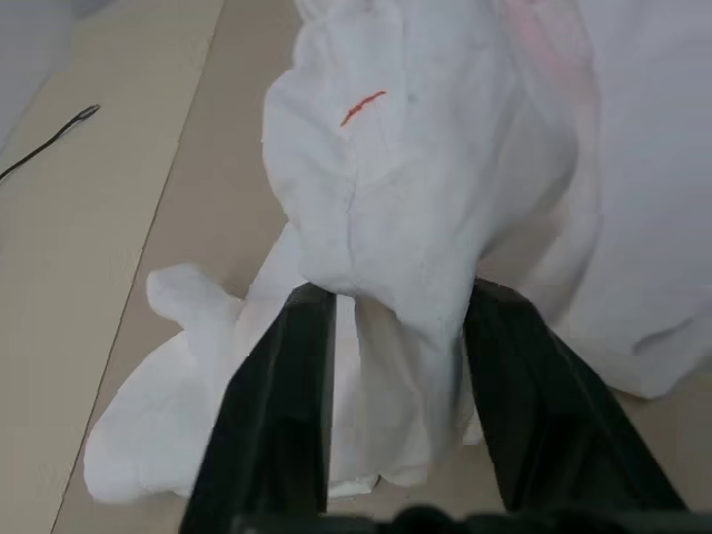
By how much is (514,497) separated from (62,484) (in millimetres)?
298

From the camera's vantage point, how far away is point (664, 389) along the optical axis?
147mm

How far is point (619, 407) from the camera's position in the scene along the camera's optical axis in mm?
67

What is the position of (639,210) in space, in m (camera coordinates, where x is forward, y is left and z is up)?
(0.179, -0.117, 0.023)

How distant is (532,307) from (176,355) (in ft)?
0.710

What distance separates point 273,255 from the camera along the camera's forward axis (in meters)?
0.254

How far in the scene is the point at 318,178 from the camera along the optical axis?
85mm

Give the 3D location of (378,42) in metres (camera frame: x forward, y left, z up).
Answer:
(0.089, -0.005, 0.045)

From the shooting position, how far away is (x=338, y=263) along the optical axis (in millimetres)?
77

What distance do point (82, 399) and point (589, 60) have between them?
1.205ft

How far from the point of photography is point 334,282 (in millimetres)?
78

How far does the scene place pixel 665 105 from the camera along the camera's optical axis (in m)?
0.195

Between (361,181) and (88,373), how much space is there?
31.3 cm

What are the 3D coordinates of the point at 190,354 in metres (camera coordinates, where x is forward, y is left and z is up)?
(0.233, 0.086, -0.046)

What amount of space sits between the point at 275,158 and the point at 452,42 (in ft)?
0.138

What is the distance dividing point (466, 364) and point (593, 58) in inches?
8.09

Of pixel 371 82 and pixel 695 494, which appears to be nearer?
pixel 371 82

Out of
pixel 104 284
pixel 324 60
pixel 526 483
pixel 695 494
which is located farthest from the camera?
pixel 104 284

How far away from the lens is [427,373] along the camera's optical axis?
8.4cm

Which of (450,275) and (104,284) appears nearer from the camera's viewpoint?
(450,275)

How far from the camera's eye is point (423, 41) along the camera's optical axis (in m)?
0.085

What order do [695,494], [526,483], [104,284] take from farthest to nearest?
[104,284]
[695,494]
[526,483]

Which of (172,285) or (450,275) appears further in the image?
(172,285)
